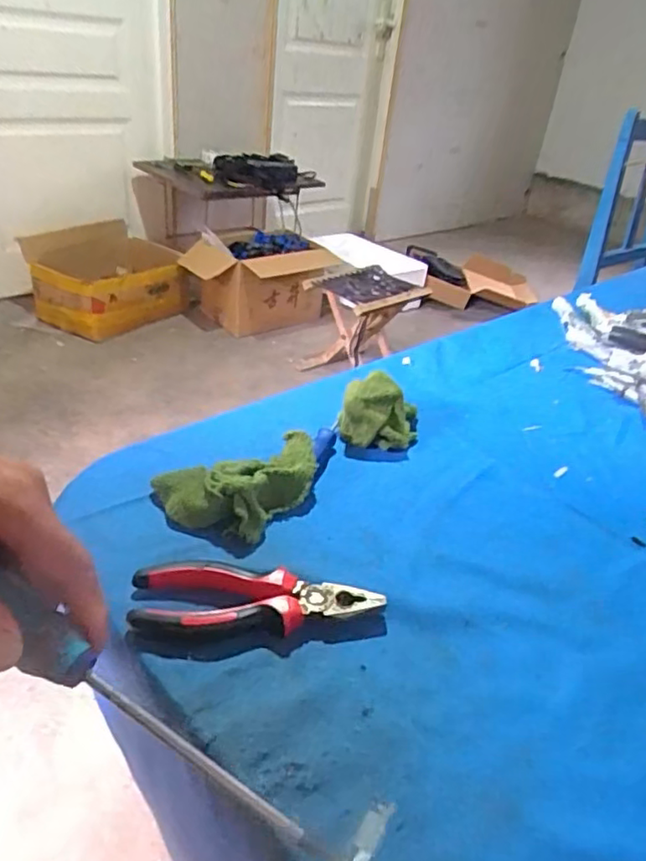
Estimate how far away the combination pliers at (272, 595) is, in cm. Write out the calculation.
Edge pixels: (136, 588), (384, 597)
Physical size across the line of sight ≈ 16.2 cm
Apparent size = √((384 − 136)² + (597 − 588)²) = 248 px
Focal length ≈ 620 px
Distance = focal length × physical size ÷ apparent size = 620 × 16.2 ÷ 248 = 40.5 cm
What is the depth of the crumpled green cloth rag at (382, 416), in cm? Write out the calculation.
Edge pixels: (378, 370), (378, 450)
Physical size across the line of sight ≈ 7.6 cm
Apparent size = 450 − 370 = 80 px
Distance = focal length × physical size ÷ apparent size = 620 × 7.6 ÷ 80 = 58.9 cm
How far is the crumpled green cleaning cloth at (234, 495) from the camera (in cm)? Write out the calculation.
Edge pixels: (165, 517), (317, 466)
Physical size across the line of sight ≈ 12.7 cm
Apparent size = √((317 − 165)² + (517 − 466)²) = 160 px
Distance = focal length × physical size ÷ apparent size = 620 × 12.7 ÷ 160 = 49.2 cm
